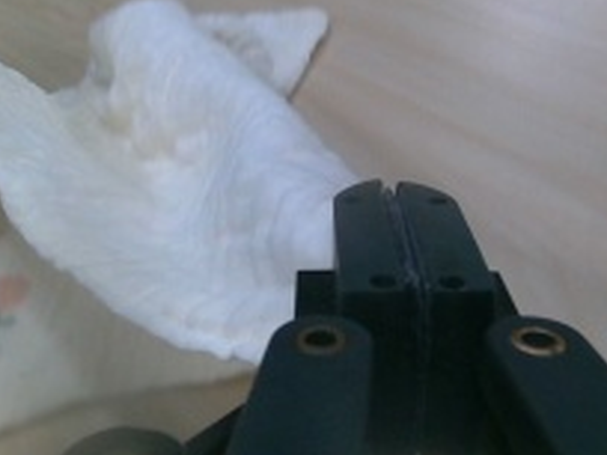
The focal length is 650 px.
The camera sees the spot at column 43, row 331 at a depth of 0.239 meters.
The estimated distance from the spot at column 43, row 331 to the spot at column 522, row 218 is 0.174 meters.
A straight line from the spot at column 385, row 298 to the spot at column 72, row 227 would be 0.153 meters long.
